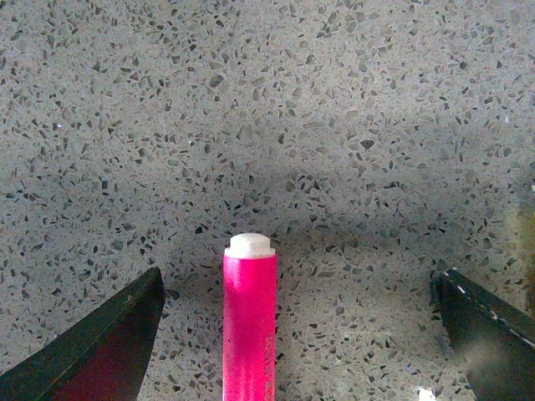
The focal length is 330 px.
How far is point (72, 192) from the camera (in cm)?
10.8
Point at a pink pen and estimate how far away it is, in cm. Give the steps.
Position in the image: (249, 261)
Opposite edges: (223, 316), (274, 317)
Span in pixels = sqrt((274 - 223)^2 + (317 - 316)^2) = 51 px
True span ≈ 1.5 cm
Depth = focal length * true span / span in pixels = 330 * 1.5 / 51 = 9.7 cm
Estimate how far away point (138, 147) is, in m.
0.107
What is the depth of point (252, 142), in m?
0.105
